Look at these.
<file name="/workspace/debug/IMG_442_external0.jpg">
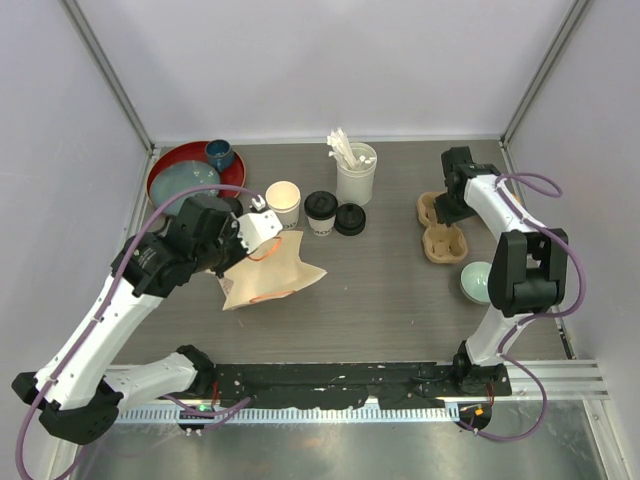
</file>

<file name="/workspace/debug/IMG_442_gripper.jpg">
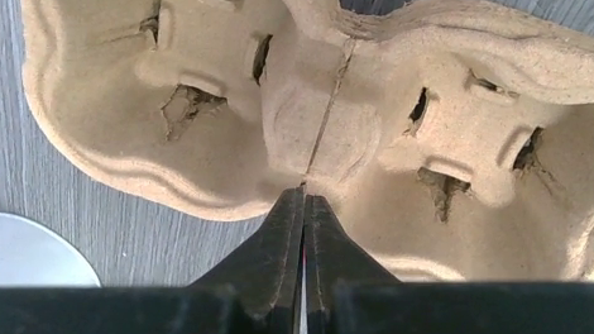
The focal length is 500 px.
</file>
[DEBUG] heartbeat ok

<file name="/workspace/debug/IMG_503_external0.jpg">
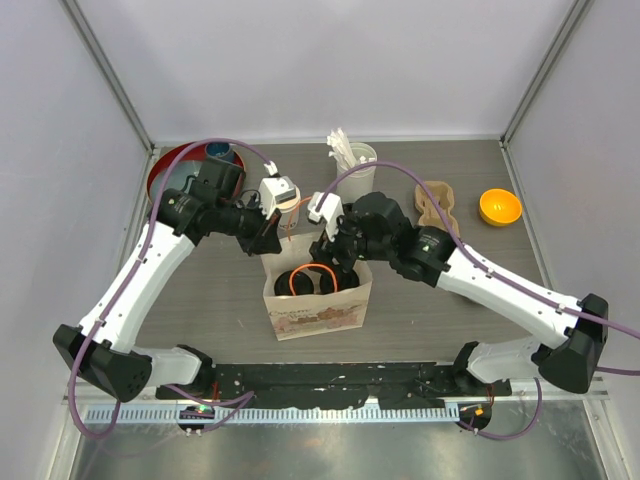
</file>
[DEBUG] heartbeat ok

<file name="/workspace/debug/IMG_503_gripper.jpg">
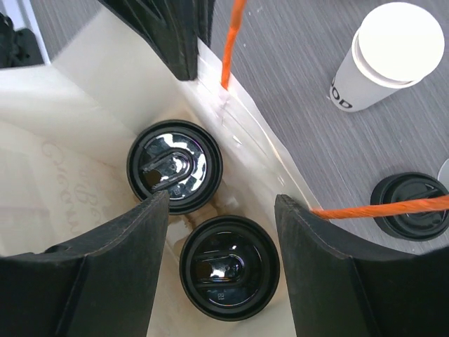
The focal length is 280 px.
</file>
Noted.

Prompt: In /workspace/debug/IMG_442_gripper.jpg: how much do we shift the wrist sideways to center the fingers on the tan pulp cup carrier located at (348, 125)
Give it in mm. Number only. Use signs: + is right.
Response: 14

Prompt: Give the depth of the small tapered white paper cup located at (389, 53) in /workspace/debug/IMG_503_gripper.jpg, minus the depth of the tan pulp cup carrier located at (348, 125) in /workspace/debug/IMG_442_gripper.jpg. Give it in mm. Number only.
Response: 131

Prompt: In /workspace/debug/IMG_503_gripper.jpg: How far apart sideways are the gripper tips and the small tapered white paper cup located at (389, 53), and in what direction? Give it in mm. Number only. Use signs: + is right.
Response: 172

